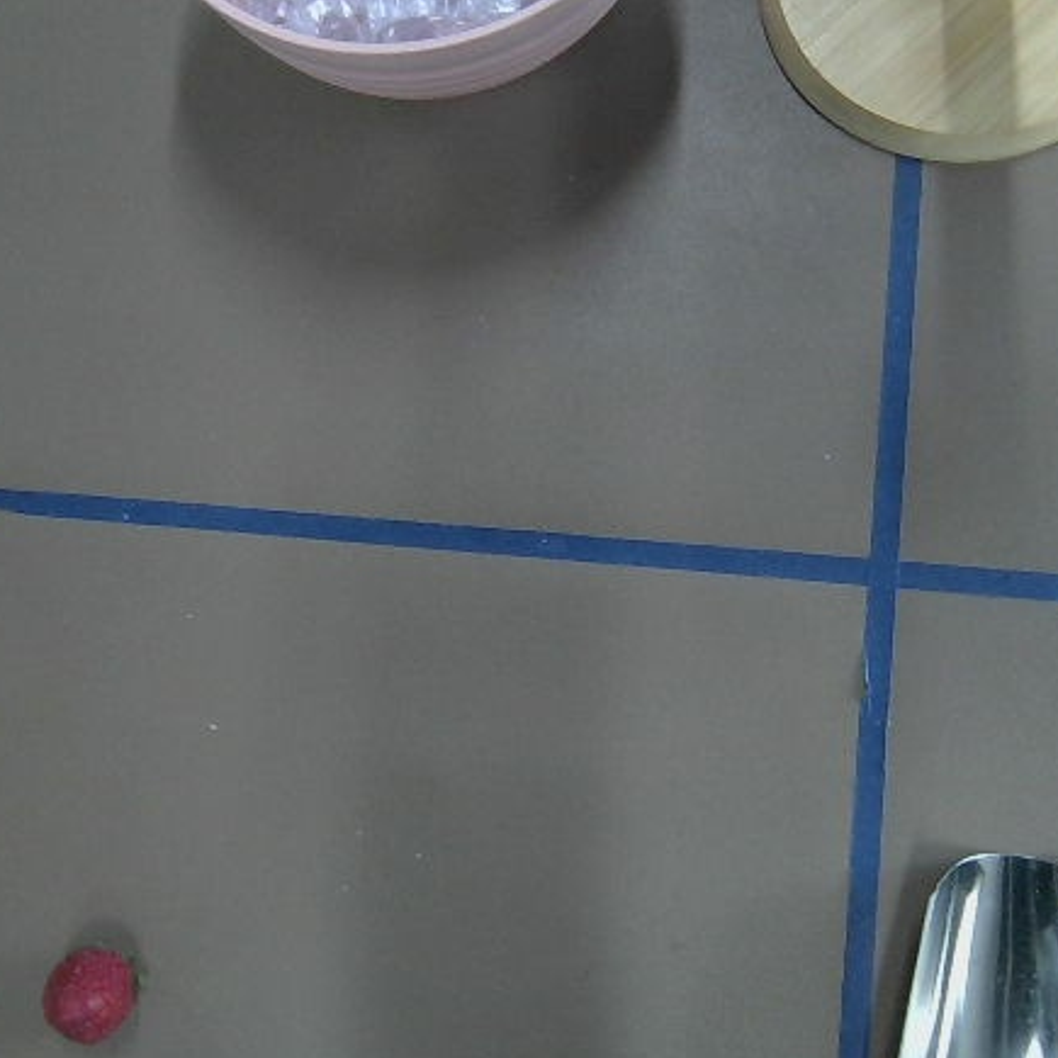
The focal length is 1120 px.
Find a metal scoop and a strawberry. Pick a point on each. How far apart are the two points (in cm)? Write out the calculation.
Metal scoop: pixel (1025, 995), depth ≈ 36.7 cm
Strawberry: pixel (88, 995), depth ≈ 38.9 cm
Gap across the image ≈ 31.4 cm
Depth gap = 38.9 - 36.7 = 2.2 cm
Distance = √(gap across the image² + depth gap²) = √(31.4² + 2.2²) = 31.5 cm
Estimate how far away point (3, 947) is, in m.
0.421
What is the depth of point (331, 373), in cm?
43.7
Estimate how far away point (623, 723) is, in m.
0.406
